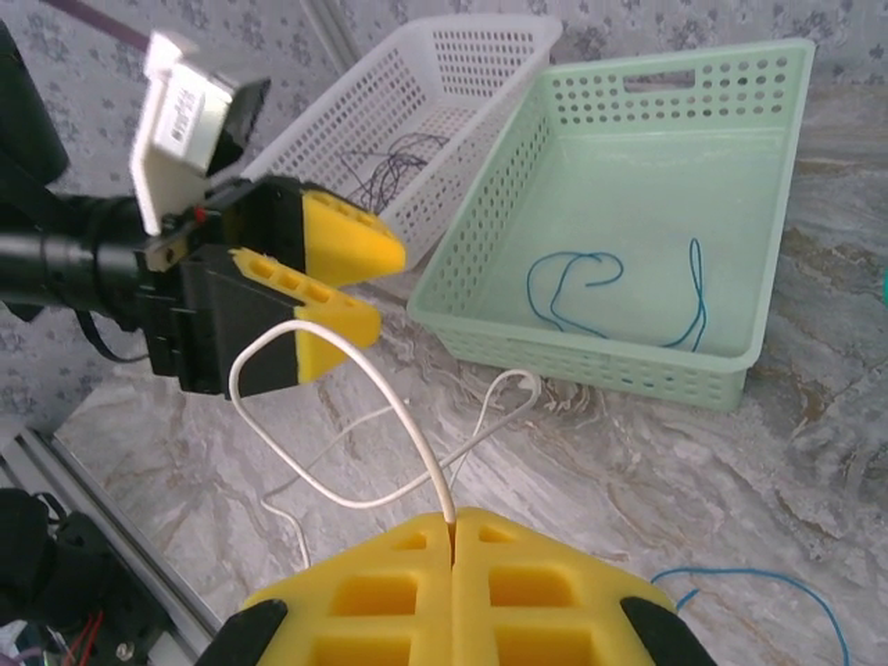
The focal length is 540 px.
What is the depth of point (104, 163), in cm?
68.1
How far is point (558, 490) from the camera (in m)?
0.395
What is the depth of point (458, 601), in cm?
6.3
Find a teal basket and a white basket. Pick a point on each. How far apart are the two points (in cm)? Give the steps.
Teal basket: at (630, 158), depth ~ 56.3 cm
White basket: at (448, 75), depth ~ 73.2 cm
Offset across the image ~ 25.3 cm
Depth offset = 73.2 - 56.3 = 16.9 cm
Total distance = sqrt(offset across the image**2 + depth offset**2) = sqrt(25.3**2 + 16.9**2) = 30.4 cm
